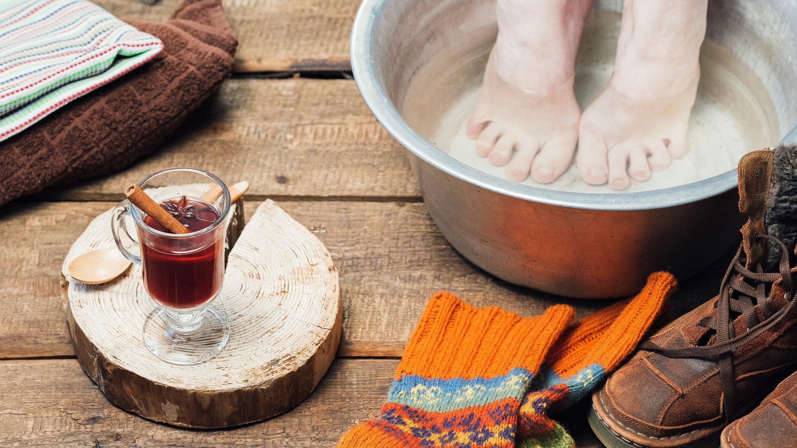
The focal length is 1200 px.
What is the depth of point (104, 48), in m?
1.159
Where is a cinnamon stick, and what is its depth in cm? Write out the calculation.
Location: (154, 209)
Opposite edges: (125, 188), (186, 233)
Size in pixels = √((186 - 125)² + (233 - 188)²) = 76 px
Physical size ≈ 5.5 cm
Depth = focal length · physical size / size in pixels = 1200 · 5.5 / 76 = 86.8 cm
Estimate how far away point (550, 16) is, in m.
1.082
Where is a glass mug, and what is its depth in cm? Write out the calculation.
Location: (179, 267)
Opposite edges: (168, 168), (189, 363)
Size in pixels = √((189 - 168)² + (363 - 168)²) = 196 px
Physical size ≈ 15.1 cm
Depth = focal length · physical size / size in pixels = 1200 · 15.1 / 196 = 92.4 cm
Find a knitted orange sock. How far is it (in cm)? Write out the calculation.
Location: (588, 359)
Opposite edges: (518, 446), (666, 273)
Size in pixels = √((666 - 518)² + (446 - 273)²) = 228 px
Physical size ≈ 18.6 cm
Depth = focal length · physical size / size in pixels = 1200 · 18.6 / 228 = 97.9 cm
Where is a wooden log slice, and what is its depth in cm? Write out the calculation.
Location: (258, 317)
Opposite edges: (79, 353), (339, 305)
Size in pixels = √((339 - 79)² + (353 - 305)²) = 264 px
Physical size ≈ 21.7 cm
Depth = focal length · physical size / size in pixels = 1200 · 21.7 / 264 = 98.6 cm
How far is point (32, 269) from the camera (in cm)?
109.7
